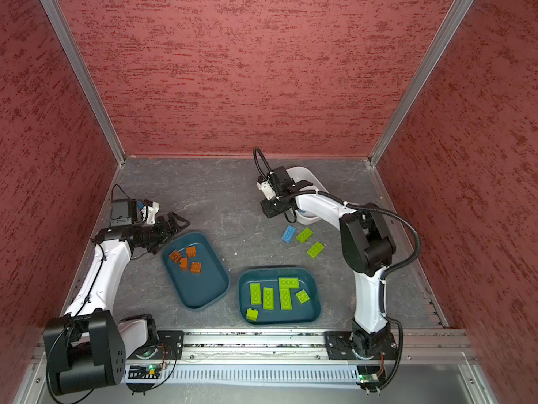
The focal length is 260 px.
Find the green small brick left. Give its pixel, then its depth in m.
(251, 314), 0.788 m
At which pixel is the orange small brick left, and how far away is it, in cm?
(176, 257), 90.4 cm
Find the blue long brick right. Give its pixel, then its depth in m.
(290, 231), 1.002 m
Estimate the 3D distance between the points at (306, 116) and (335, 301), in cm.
70.4
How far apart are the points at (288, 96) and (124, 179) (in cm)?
77.9
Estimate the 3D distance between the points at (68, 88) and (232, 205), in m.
0.712
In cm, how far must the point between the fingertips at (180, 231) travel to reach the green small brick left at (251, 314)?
33.0
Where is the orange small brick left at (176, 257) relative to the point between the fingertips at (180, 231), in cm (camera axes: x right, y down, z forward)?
-2.6, 10.1, 6.7
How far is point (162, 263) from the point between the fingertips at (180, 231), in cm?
12.4
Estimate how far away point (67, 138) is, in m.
0.892
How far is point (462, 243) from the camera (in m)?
0.792
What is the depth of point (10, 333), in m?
0.659
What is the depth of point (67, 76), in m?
0.890
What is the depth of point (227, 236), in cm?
98.3
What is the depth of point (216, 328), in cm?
78.7
